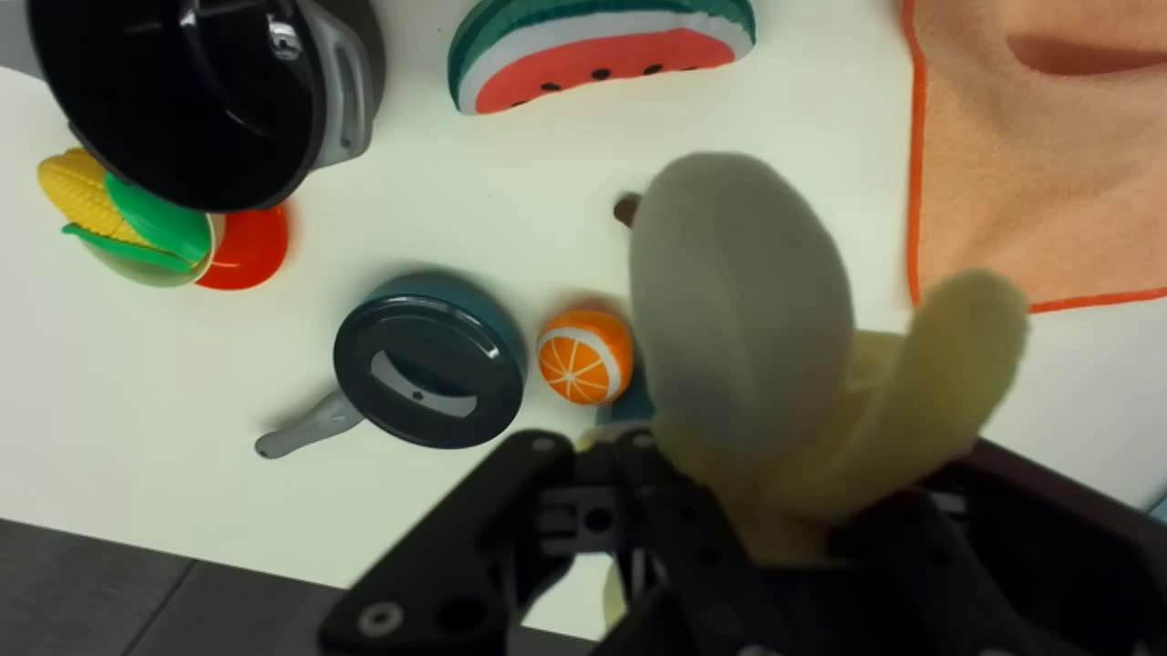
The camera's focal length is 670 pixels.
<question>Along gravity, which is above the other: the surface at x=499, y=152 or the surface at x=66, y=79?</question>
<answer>The surface at x=66, y=79</answer>
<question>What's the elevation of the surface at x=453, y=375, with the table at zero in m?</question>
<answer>0.034 metres</answer>
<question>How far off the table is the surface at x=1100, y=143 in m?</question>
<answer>0.037 metres</answer>
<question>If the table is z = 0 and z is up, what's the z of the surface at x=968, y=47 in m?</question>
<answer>0.018 metres</answer>
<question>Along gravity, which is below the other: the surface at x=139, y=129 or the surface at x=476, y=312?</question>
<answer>The surface at x=476, y=312</answer>
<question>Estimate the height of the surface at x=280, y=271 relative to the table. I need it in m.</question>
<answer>0.000 metres</answer>
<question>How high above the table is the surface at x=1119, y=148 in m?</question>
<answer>0.036 metres</answer>
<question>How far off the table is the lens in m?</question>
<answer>0.328 metres</answer>
